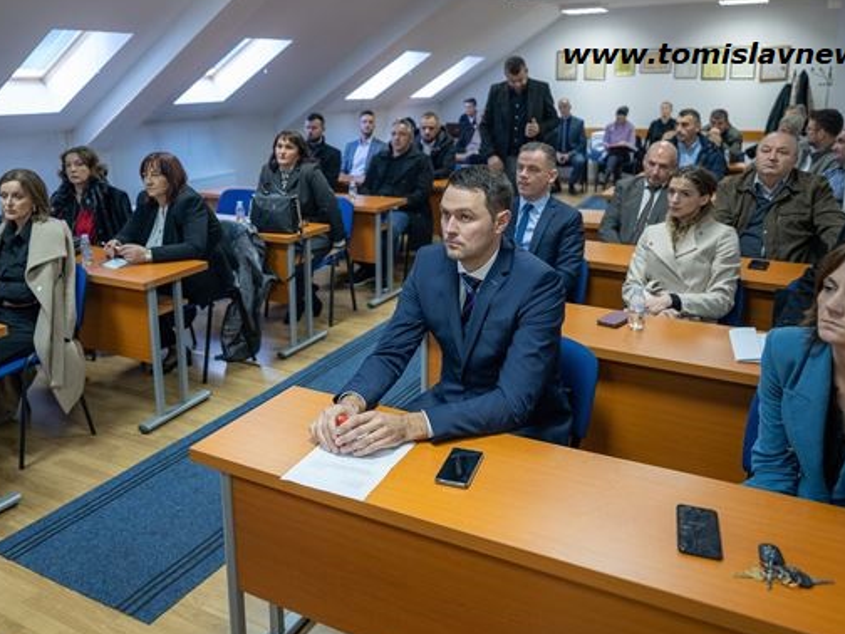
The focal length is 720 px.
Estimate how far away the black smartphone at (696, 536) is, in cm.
141.8
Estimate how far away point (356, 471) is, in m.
1.69
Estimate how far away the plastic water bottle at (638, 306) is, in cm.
304.1
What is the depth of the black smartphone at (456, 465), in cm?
166.5
